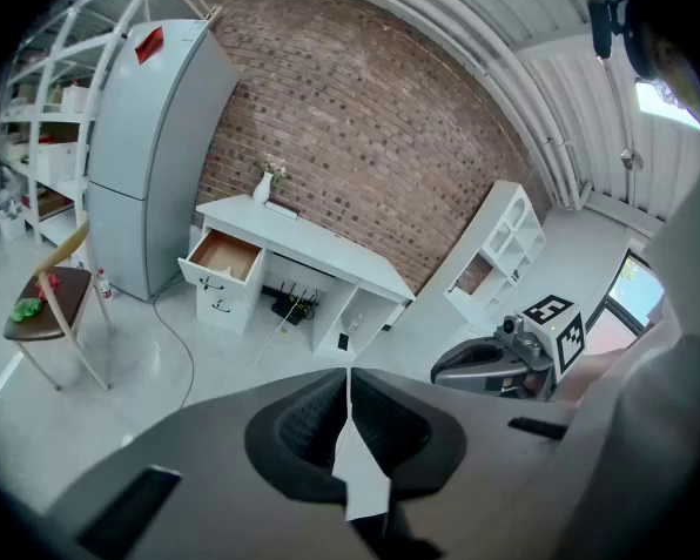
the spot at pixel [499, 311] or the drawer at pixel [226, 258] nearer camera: The drawer at pixel [226, 258].
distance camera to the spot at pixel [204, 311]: 987 millimeters.
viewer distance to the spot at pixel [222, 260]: 844 millimeters.
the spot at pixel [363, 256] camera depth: 1352 millimeters.
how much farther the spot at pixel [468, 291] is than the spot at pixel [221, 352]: 1166 millimeters.
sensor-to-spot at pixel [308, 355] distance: 1308 millimeters.
